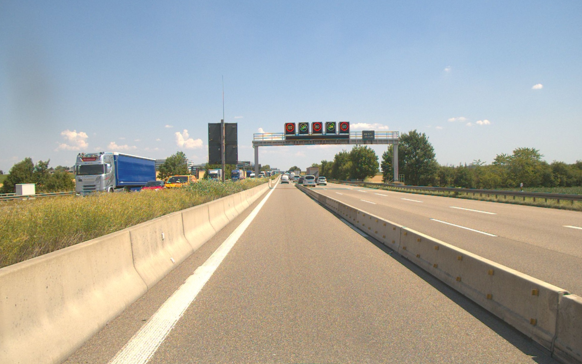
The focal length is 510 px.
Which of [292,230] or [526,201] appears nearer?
[292,230]

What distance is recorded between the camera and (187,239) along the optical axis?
1036 centimetres

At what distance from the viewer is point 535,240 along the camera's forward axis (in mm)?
12996

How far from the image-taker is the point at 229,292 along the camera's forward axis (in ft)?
22.5

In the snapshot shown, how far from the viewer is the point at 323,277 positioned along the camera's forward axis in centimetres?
796

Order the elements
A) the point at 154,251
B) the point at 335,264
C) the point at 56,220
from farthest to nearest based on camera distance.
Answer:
the point at 335,264, the point at 154,251, the point at 56,220

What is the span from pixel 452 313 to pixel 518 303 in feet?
2.79

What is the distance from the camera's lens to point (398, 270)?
8433 millimetres

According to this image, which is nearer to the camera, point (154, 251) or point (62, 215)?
point (62, 215)

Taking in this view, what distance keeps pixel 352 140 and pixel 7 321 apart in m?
69.3

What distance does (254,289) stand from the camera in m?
7.05

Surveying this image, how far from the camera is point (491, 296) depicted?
18.9ft

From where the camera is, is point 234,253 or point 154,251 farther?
point 234,253

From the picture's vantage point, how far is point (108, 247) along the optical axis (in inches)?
231

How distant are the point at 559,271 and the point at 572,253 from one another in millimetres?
2524

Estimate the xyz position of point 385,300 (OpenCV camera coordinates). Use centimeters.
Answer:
(121, 144, 644)

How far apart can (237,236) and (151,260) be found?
6.05 meters

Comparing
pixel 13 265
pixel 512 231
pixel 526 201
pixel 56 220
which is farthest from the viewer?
pixel 526 201

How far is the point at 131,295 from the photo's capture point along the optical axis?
6.18 meters

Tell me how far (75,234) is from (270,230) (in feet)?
29.1

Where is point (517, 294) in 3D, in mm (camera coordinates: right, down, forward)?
(2397, 1134, 5354)

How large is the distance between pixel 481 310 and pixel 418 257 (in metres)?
3.10

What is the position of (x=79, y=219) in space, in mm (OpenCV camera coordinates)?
(-2913, 492, 6996)
